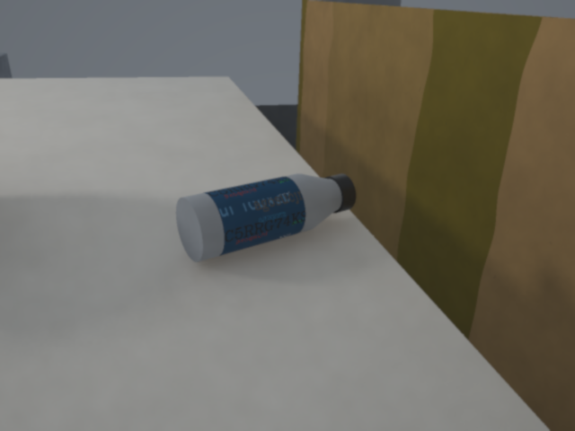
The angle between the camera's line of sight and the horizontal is 25 deg.
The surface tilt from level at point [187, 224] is 90 deg.
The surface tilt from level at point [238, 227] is 78 deg.
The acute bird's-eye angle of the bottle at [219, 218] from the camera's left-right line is 34 deg.
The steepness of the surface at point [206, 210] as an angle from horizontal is 36 deg.
